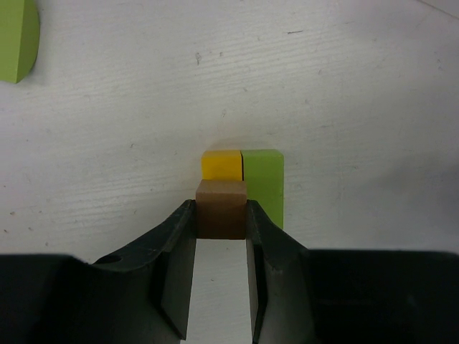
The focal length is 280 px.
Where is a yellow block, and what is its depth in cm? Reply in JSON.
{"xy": [220, 165], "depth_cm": 16.5}
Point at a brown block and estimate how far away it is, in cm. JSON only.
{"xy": [220, 198], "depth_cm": 14.3}
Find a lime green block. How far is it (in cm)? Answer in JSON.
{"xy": [19, 25], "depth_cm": 15.6}
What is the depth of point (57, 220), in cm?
19.9
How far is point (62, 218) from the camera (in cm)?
19.8
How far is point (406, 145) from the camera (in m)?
0.192
